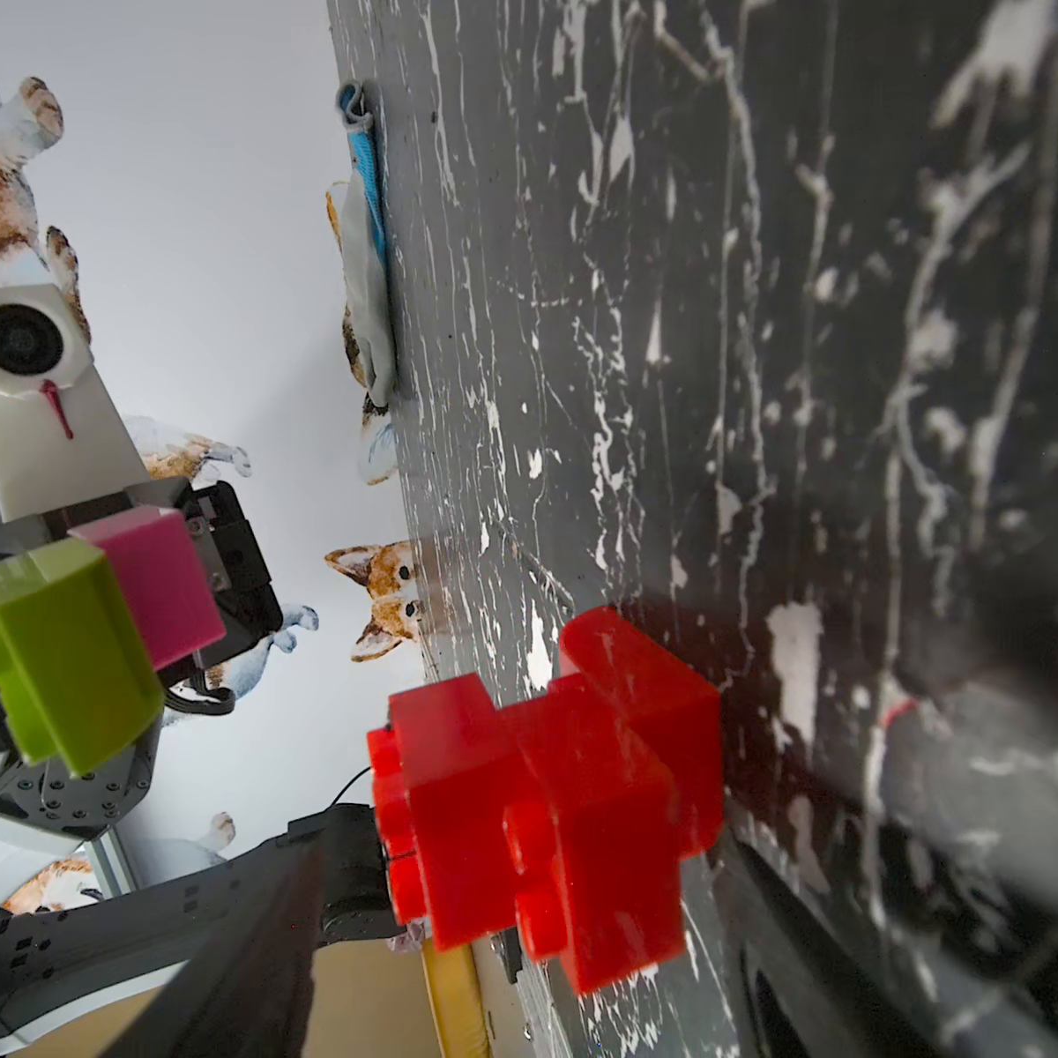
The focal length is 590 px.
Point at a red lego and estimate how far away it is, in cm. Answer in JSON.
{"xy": [547, 806], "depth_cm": 8.8}
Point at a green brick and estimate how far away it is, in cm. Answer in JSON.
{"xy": [54, 641], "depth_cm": 11.6}
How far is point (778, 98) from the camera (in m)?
0.072
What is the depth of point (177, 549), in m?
0.143
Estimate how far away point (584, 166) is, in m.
0.122
